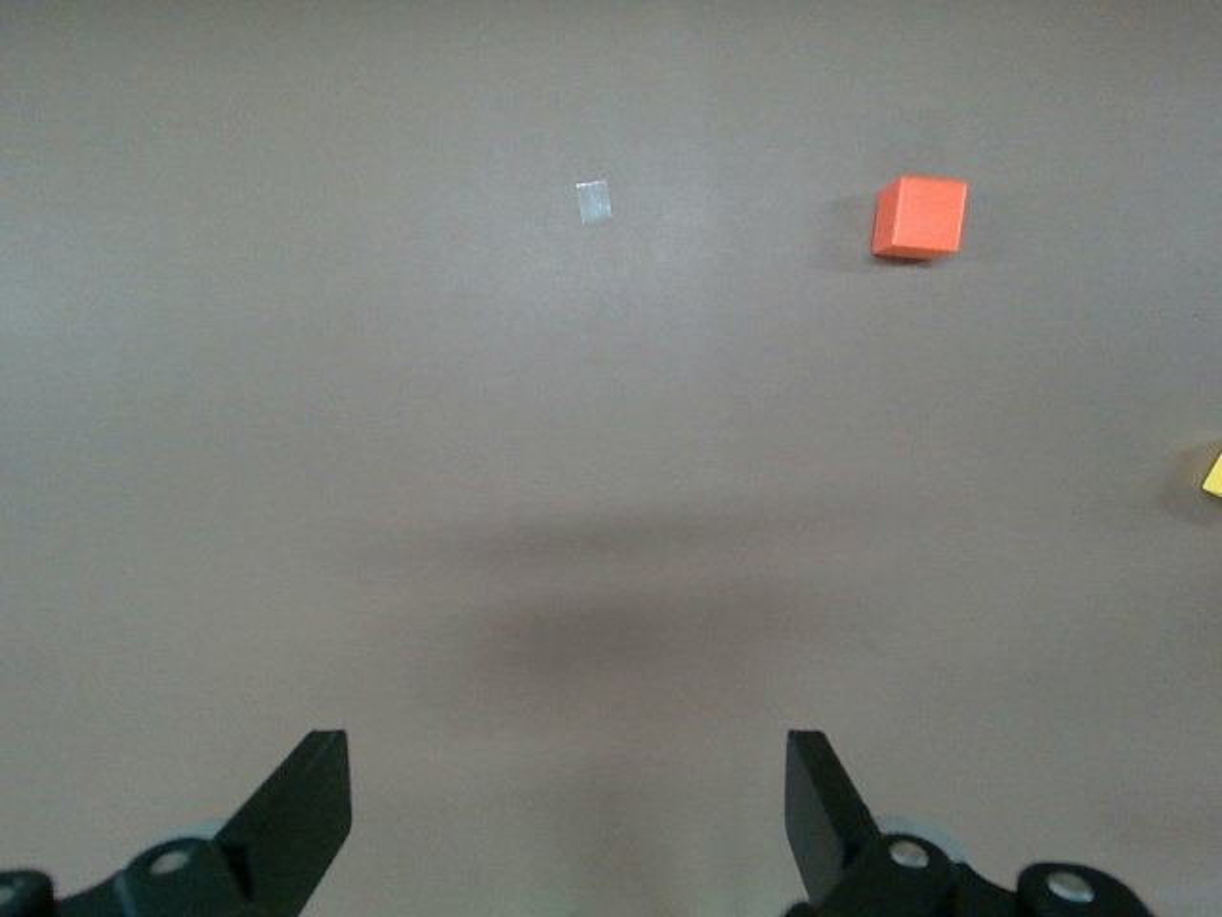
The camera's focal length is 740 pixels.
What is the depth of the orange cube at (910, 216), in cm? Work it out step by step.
Actual size ~ 6.1 cm
Edges: (876, 212), (961, 223)
Size in pixels = sqrt((961 - 876)**2 + (223 - 212)**2) = 86 px
Depth = focal length * actual size / size in pixels = 740 * 6.1 / 86 = 52.5 cm
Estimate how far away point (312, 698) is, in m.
0.655
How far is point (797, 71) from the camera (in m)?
0.563
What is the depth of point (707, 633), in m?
0.637
